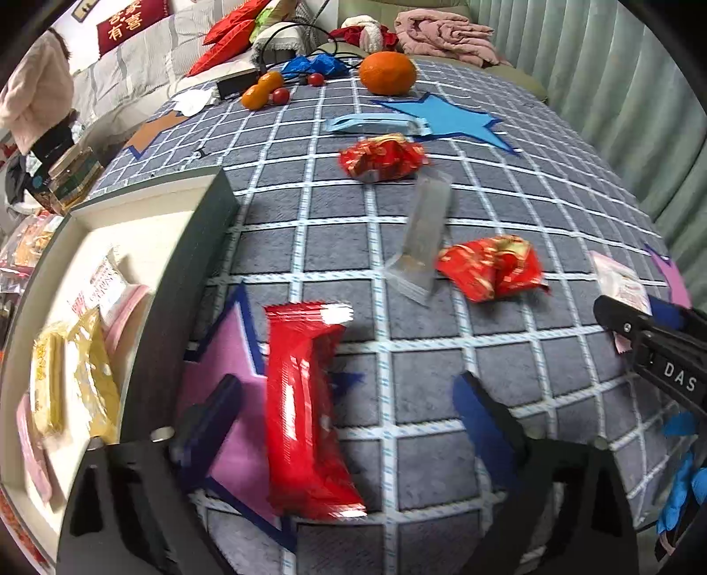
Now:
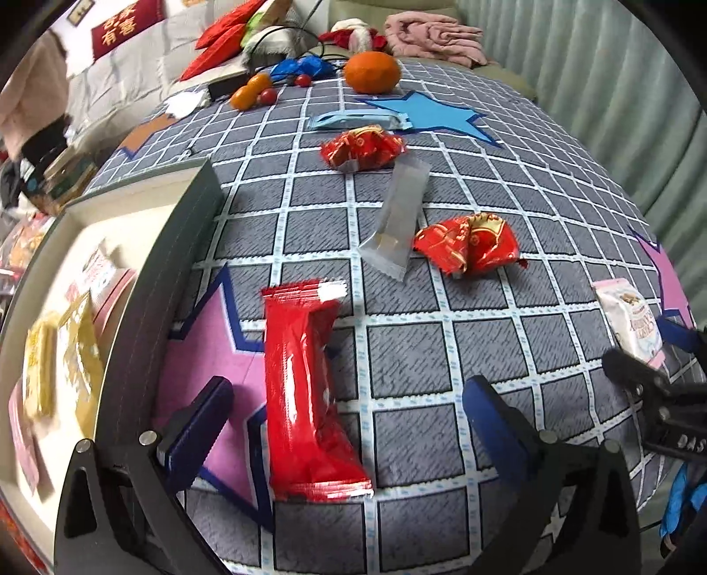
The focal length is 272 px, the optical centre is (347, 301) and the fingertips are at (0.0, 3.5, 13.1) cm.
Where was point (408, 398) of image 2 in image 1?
[429, 424]
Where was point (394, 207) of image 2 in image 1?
[418, 225]
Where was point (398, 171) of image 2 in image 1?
[422, 185]
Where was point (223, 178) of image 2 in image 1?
[236, 185]
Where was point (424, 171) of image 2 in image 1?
[447, 184]
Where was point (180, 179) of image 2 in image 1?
[192, 187]
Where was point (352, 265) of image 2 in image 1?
[374, 286]
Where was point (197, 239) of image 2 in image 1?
[211, 252]
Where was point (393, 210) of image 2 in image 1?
[417, 229]
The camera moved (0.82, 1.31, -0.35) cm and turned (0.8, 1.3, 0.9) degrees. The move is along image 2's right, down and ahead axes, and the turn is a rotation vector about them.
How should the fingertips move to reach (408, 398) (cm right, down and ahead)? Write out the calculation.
In image 1: (429, 424)
Lens distortion: too large to triangulate
Depth by eye ≈ 10.7 cm
Right of the camera ≈ 2.5 cm
Down from the camera ≈ 4.0 cm
Offset = (right, down, depth) - fingertips = (2.5, 4.0, 10.7) - (0.0, 3.5, 13.1) = (2.5, 0.5, -2.4) cm
Would the fingertips close on that exact spot? maybe
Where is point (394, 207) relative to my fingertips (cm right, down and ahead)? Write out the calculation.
In image 1: (418, 225)
Lens distortion: too large to triangulate
Depth by eye ≈ 14.2 cm
Right of the camera ≈ 2.6 cm
Down from the camera ≈ -5.2 cm
Offset = (right, down, depth) - fingertips = (2.6, -5.2, 14.2) - (0.0, 3.5, 13.1) = (2.6, -8.7, 1.1) cm
Would the fingertips close on that exact spot? no
